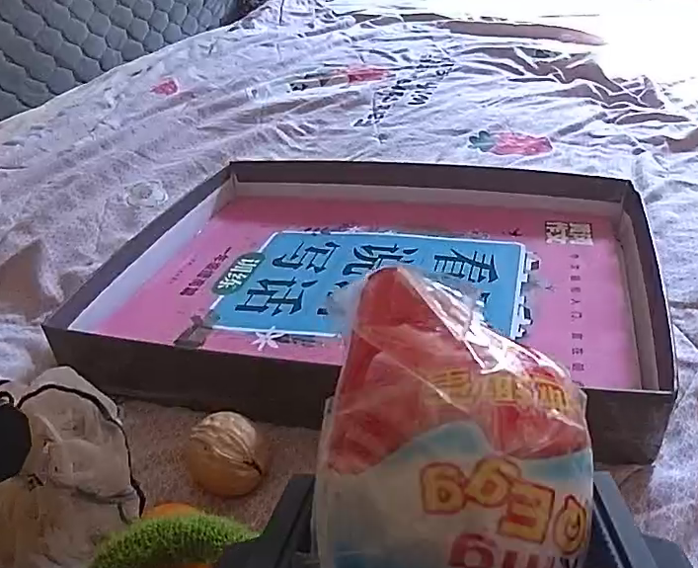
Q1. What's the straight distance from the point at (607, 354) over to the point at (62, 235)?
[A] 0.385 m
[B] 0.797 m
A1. [A]

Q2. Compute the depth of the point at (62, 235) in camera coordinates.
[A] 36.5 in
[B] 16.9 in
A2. [B]

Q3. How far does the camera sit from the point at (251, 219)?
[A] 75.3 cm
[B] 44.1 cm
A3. [B]

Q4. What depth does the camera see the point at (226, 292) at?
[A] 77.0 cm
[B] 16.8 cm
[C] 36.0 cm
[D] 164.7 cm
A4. [C]

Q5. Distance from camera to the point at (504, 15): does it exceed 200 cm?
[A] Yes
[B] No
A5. [B]

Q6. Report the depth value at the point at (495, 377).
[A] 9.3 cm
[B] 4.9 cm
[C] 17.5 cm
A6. [A]

